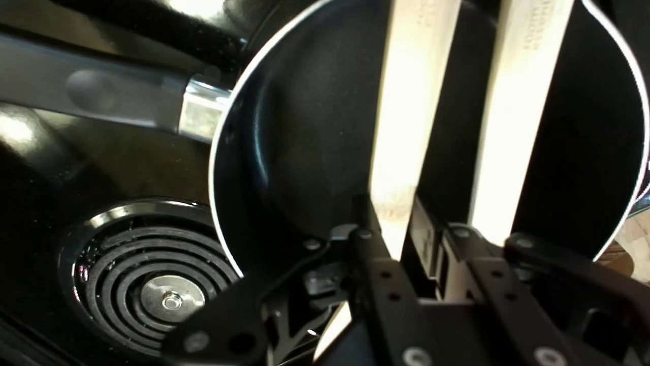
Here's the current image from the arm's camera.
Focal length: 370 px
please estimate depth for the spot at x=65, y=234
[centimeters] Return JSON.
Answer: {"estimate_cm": 29.4}
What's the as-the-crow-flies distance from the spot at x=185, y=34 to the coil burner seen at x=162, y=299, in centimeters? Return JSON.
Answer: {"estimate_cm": 21.4}
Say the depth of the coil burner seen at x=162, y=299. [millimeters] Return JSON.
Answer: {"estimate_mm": 316}
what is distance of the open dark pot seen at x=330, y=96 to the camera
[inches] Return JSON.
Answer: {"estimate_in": 9.6}
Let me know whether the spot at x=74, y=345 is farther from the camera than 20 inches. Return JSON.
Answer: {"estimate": false}
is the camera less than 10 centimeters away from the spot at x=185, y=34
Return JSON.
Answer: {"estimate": false}
